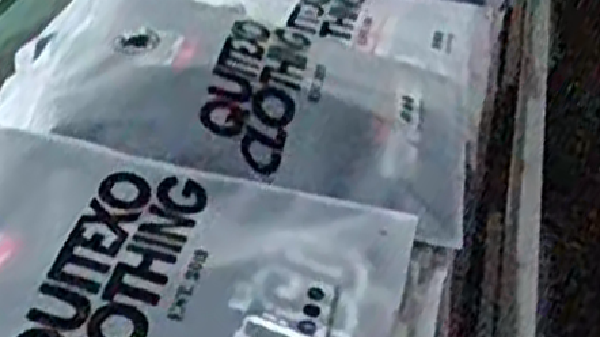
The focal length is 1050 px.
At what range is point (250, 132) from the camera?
29.60 inches

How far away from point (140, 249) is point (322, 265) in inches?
4.25

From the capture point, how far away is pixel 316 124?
2.491ft

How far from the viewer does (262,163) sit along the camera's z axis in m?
0.736

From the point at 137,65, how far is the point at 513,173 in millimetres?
441

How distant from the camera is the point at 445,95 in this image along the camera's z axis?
87.2cm

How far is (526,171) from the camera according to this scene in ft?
3.539

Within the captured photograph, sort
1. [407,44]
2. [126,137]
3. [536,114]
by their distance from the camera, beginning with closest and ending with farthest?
1. [126,137]
2. [407,44]
3. [536,114]

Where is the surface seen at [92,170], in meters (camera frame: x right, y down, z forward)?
(-0.131, 0.001, 0.678)

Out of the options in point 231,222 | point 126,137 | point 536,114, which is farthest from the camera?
point 536,114

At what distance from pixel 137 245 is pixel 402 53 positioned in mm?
414

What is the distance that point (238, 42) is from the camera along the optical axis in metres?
0.820

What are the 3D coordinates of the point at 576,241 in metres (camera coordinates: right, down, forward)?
(0.288, 0.076, 1.081)

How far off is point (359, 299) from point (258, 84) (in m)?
0.218

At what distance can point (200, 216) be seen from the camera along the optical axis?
662 mm

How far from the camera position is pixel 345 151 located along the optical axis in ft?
2.460

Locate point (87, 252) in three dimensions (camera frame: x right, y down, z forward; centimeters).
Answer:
(-12.3, 4.8, 62.1)

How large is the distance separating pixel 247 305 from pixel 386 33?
0.461 m

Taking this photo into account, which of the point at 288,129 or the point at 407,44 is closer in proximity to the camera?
the point at 288,129

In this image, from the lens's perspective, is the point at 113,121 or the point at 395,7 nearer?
the point at 113,121

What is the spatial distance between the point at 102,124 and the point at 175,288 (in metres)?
0.186

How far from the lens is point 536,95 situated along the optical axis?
48.49 inches
